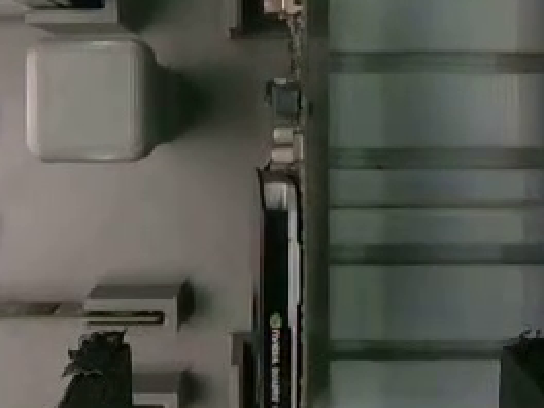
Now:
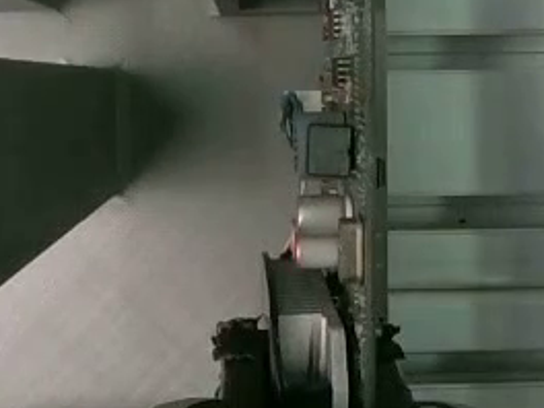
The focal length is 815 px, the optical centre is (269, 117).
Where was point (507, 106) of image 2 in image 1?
[403, 95]
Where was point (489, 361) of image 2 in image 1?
[392, 251]
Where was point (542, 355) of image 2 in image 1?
[425, 248]
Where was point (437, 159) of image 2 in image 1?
[361, 126]
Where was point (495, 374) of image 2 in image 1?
[396, 259]
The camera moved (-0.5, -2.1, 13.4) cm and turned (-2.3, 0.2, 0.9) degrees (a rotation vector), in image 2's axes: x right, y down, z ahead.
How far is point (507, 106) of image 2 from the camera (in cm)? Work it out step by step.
Match in image 1: (403, 95)
Lens distortion: small
With the camera's turn undone = (403, 95) rotated by (2.3, -0.2, -0.9) degrees = (400, 60)
Shift in x = 400 − 507 = -107 px
Pixels from centre = 400 − 269 = 131 px
Depth = (focal length × move right − pixels from centre × move ahead) / shift = (815 × (-0.5) − 131 × 13.4) / (-107) = (-407.5 − 1755.4) / (-107) = -2162.9 / (-107) = 20.2 cm
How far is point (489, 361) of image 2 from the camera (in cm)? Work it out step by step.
Match in image 1: (392, 251)
Lens distortion: small
With the camera's turn undone = (392, 251) rotated by (2.3, -0.2, -0.9) degrees = (390, 216)
Shift in y = 216 − 361 = -145 px
Pixels from centre = 216 − 117 = 99 px
Depth = (focal length × move down − pixels from centre × move ahead) / shift = (815 × (-2.1) − 99 × 13.4) / (-145) = (-1711.5 − 1326.6) / (-145) = -3038.1 / (-145) = 21.0 cm
